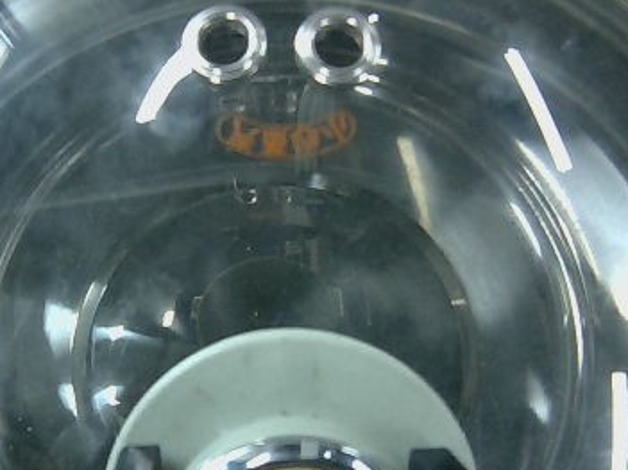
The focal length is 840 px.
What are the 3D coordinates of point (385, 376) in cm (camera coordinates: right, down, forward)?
(1.3, 2.5, 15.0)

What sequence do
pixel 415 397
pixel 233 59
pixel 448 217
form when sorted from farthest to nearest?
pixel 448 217
pixel 233 59
pixel 415 397

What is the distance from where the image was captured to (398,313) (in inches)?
8.79

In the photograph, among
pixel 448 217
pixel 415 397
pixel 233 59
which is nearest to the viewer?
pixel 415 397

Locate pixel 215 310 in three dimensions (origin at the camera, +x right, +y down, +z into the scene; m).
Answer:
(-0.027, 0.020, 0.224)

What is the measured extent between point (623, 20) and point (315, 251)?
0.089m

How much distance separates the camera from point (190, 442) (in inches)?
5.71

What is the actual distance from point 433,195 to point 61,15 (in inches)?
3.99

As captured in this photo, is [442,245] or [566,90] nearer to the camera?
[566,90]

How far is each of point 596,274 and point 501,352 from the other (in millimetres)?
31

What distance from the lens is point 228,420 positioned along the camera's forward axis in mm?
145

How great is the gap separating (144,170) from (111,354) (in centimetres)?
5.2

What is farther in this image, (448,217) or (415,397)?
(448,217)

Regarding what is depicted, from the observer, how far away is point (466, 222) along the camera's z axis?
221 millimetres

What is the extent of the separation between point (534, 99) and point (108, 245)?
0.111 meters

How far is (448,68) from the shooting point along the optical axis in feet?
0.670

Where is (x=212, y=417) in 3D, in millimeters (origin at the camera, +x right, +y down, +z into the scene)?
(-18, 32, 145)

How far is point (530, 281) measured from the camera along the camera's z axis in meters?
0.222

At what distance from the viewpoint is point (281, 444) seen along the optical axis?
132mm

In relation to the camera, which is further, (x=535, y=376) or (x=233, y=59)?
(x=535, y=376)

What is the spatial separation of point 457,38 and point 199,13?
0.059 m

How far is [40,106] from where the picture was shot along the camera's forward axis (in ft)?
0.627

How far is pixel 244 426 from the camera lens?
0.467ft
